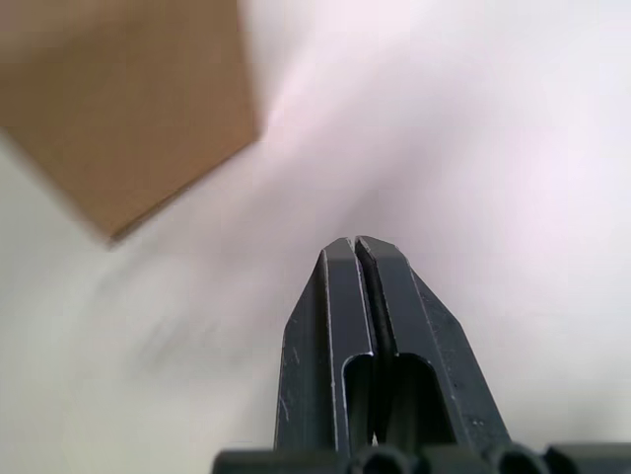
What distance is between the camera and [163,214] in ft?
0.403

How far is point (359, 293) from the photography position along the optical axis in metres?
0.070

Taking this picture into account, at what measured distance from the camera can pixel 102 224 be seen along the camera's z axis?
11.6 centimetres

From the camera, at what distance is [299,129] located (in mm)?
137

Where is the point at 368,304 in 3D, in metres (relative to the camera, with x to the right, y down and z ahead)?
(0.009, 0.013, 0.069)

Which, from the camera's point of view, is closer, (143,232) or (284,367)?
(284,367)

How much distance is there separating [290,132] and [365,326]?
9.0 cm

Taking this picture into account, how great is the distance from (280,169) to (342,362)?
0.084 metres

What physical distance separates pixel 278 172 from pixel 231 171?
0.016 metres

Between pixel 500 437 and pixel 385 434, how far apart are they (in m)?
0.018

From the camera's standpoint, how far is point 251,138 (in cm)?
13.7

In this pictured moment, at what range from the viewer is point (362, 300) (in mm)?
69

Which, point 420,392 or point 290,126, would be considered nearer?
point 420,392

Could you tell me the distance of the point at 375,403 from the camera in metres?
0.063

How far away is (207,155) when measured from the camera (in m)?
0.129

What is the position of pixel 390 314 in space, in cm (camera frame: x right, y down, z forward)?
(1.3, 1.4, 6.5)

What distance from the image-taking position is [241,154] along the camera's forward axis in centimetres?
13.4

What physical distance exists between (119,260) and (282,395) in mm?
81

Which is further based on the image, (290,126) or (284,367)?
(290,126)

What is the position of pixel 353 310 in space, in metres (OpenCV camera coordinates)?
(0.007, 0.013, 0.067)
